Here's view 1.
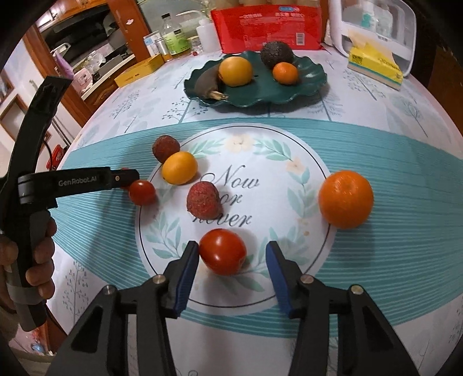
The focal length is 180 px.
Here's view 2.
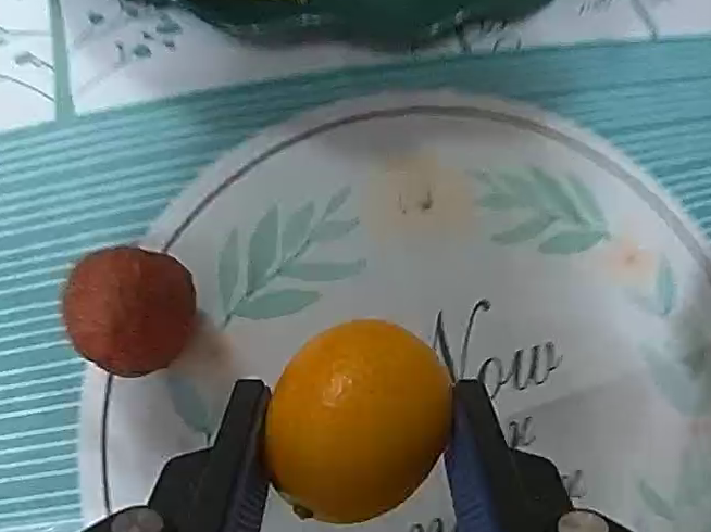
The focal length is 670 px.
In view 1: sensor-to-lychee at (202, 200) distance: 13.5 cm.
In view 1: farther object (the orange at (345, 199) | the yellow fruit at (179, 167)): The yellow fruit.
